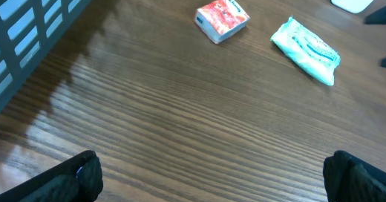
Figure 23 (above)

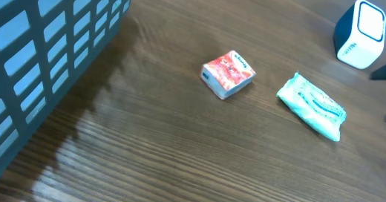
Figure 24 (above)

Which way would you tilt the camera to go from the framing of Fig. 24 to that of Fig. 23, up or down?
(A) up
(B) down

B

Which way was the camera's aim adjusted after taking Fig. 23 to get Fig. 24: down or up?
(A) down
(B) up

B

